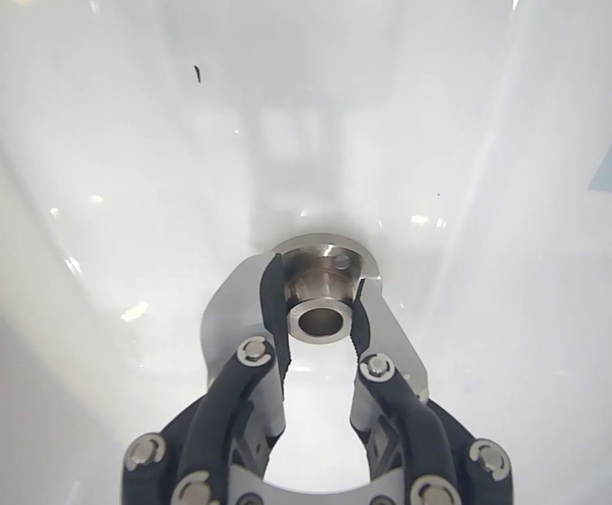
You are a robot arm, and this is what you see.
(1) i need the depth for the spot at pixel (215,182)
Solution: 12.4 centimeters
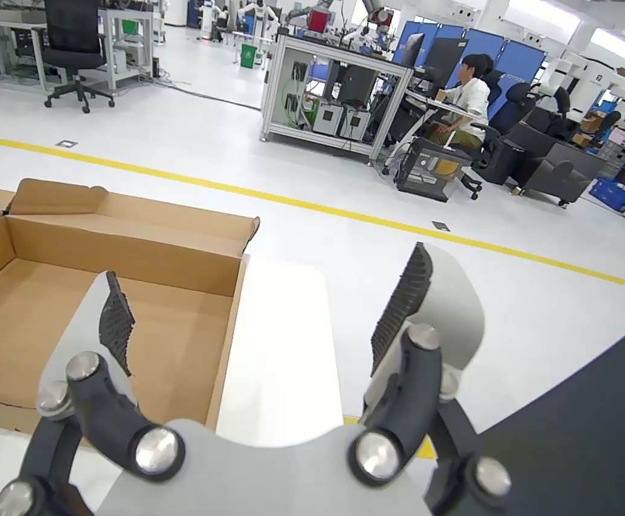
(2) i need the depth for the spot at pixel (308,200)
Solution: 226.8 centimeters
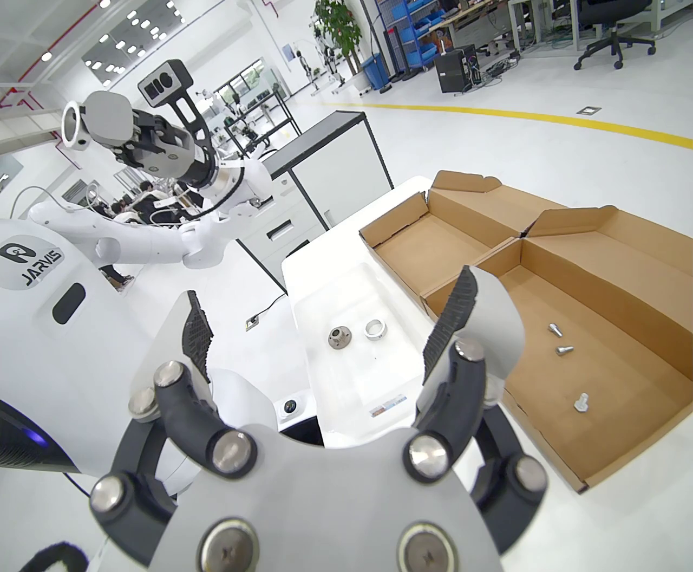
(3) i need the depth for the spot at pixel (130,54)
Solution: 411.5 centimeters
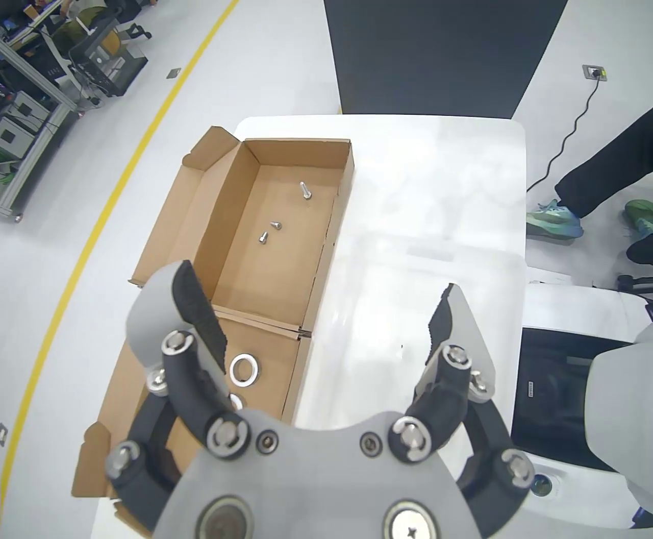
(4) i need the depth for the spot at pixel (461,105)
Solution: 97.4 centimeters
